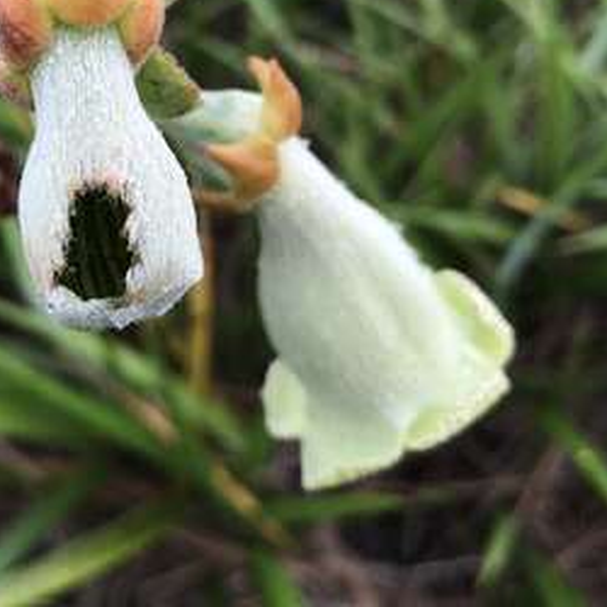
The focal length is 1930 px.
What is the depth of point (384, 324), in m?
0.225
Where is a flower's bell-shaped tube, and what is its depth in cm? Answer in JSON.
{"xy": [350, 309], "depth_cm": 22.3}
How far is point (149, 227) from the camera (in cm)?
17.3
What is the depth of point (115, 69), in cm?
18.4
